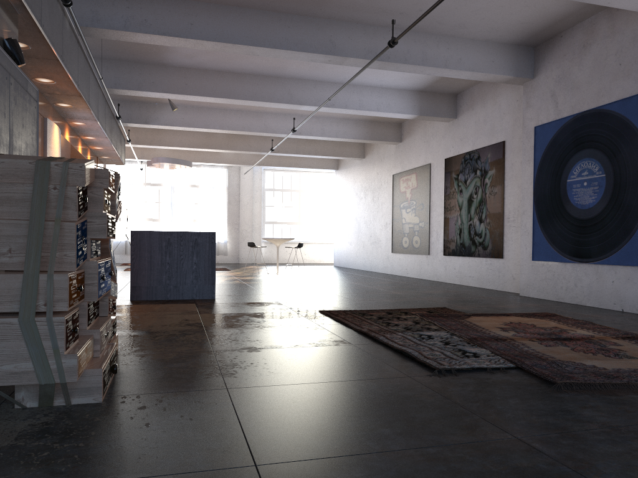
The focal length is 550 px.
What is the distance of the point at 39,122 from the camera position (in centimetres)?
705

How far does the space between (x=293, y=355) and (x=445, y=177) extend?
874 centimetres

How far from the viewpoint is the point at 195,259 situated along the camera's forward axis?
7814 mm

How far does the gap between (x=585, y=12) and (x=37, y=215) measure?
7.37 m

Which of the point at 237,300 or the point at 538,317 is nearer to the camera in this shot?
the point at 538,317

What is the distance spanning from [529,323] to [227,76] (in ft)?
23.9

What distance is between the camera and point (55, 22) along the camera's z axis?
18.2 feet

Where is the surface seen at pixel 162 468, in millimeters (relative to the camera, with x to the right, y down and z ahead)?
(-644, 781, 1975)

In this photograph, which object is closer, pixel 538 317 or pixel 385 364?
pixel 385 364

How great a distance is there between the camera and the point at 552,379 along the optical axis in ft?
10.6

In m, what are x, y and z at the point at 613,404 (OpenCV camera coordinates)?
(1.40, 0.79, 2.85)

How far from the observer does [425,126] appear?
1302 cm

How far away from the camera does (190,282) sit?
7798 mm

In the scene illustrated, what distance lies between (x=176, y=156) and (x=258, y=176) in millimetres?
4142

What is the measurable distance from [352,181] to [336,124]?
4.55 m

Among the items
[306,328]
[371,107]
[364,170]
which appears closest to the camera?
[306,328]

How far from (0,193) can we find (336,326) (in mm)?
3324

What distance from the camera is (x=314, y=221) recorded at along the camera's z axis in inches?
896

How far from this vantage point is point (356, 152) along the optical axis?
17038 millimetres

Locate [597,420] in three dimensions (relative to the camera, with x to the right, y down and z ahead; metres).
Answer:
(1.20, 0.79, 2.58)

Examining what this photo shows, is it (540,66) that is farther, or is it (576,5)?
(540,66)

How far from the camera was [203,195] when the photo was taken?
21.1 metres

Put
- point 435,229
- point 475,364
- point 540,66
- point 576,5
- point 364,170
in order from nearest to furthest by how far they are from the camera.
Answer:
point 475,364 < point 576,5 < point 540,66 < point 435,229 < point 364,170
